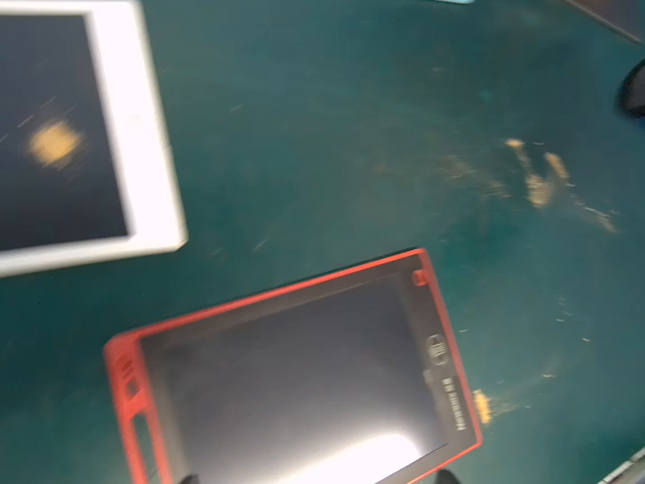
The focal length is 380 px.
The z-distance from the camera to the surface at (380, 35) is 32 cm.
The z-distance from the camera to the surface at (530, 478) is 28 cm.
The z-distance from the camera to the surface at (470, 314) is 30 cm.
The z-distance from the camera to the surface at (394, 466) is 25 cm.
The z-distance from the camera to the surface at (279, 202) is 26 cm.
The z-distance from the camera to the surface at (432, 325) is 28 cm.
